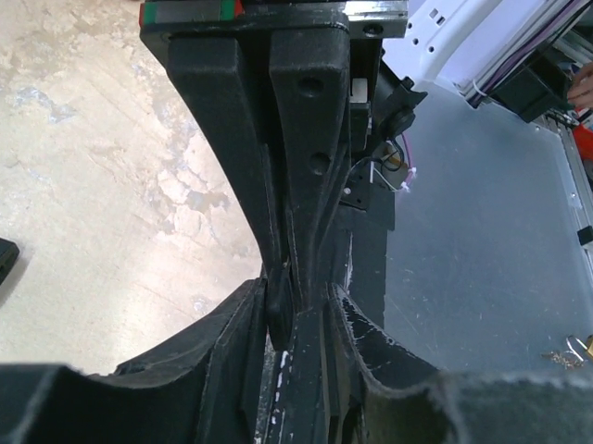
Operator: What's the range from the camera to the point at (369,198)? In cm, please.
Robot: I'd say 52.9 centimetres.
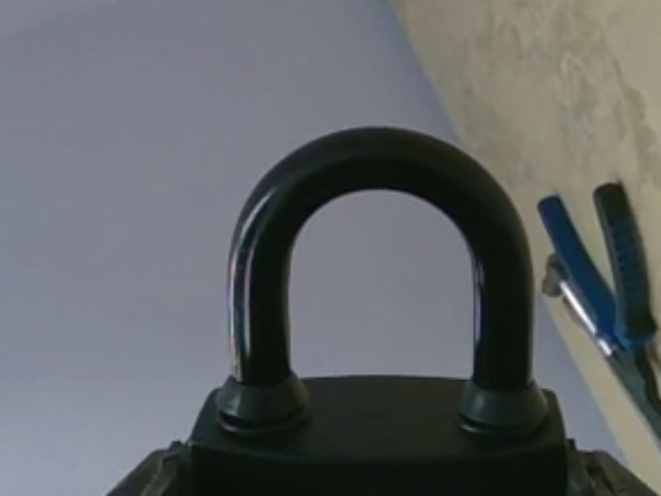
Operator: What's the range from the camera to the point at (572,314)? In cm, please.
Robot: I'd say 72.0 centimetres.
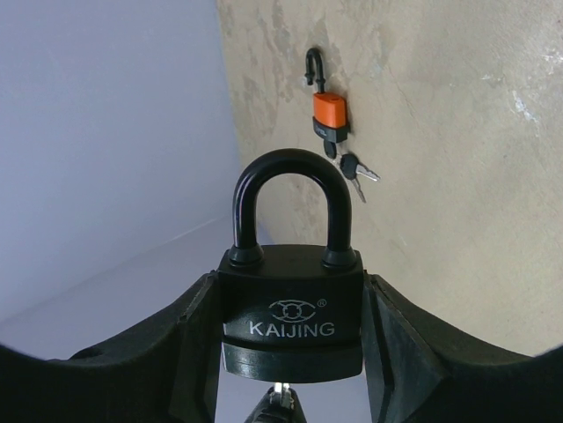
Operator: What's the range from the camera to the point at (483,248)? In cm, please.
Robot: I'd say 30.2 centimetres.
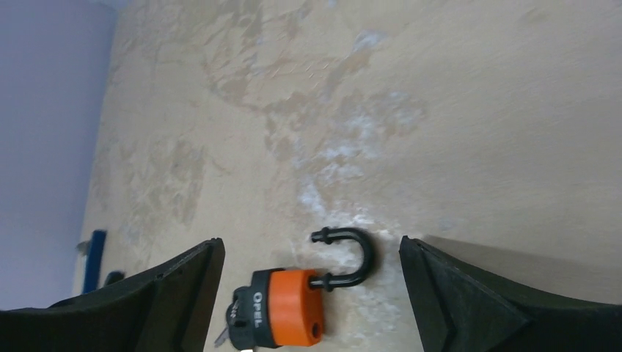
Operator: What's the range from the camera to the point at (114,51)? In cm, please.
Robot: I'd say 55.6 centimetres.
